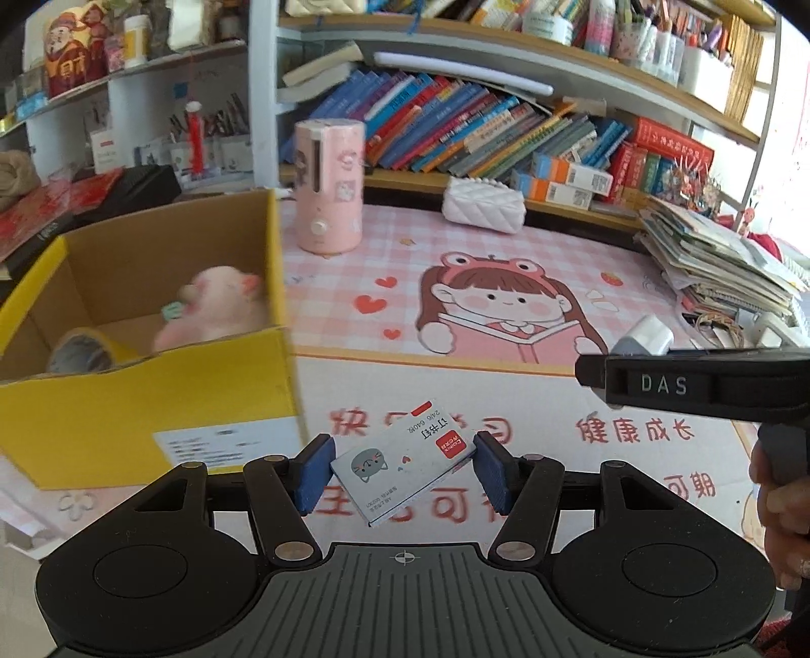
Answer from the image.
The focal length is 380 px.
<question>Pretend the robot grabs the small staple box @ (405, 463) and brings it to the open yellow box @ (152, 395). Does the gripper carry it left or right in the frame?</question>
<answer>left</answer>
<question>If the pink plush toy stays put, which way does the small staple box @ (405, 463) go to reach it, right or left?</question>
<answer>left</answer>
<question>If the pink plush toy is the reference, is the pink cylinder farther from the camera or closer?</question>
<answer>farther</answer>
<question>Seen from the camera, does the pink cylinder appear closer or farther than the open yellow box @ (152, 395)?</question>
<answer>farther</answer>
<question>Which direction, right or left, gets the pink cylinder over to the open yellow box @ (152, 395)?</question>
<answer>left</answer>
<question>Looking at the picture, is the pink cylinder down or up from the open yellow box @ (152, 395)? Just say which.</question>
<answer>up</answer>
